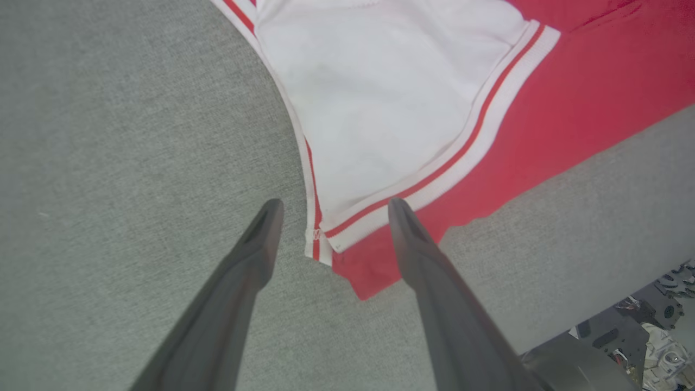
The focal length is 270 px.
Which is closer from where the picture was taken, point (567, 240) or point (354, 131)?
point (354, 131)

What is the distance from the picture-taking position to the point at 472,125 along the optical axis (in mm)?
150

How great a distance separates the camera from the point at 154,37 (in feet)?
0.451

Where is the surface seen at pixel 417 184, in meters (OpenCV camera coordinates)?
(0.039, -0.001, 0.150)

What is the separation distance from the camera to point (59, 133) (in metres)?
0.137

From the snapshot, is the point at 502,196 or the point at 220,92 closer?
the point at 220,92

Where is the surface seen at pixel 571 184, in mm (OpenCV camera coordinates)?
(150, -1, 173)

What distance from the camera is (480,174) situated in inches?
6.11

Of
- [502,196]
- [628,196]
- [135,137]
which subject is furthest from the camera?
[628,196]

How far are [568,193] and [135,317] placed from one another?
0.284 m

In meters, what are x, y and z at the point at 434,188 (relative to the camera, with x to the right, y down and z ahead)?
(0.049, 0.001, 0.151)

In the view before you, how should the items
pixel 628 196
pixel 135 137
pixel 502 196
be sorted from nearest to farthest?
pixel 135 137
pixel 502 196
pixel 628 196

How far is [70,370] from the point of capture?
0.150m

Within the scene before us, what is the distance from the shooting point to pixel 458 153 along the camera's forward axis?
0.150 metres

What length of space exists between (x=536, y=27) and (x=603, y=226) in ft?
0.481

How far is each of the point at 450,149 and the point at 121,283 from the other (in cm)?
20.4

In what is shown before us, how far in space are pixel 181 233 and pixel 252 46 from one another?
11.0cm

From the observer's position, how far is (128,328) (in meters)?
0.150

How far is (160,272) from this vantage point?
0.147 meters

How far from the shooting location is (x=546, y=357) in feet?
1.229

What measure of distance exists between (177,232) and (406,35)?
0.166 m

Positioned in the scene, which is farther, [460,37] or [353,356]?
[353,356]

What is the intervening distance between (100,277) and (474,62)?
24.5cm
